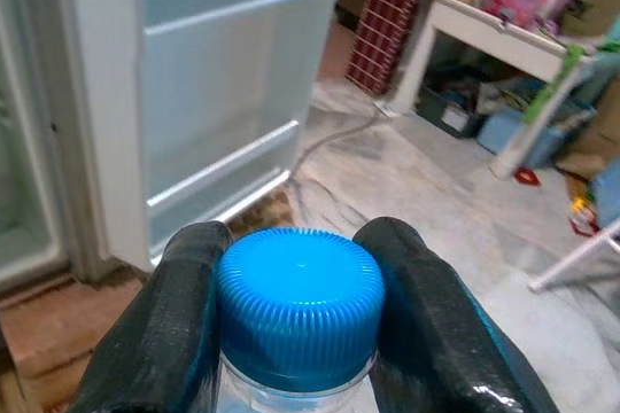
### the depth at the blue cap (cm)? A rough figure will do. Answer in a sentence.
The depth of the blue cap is 7 centimeters.

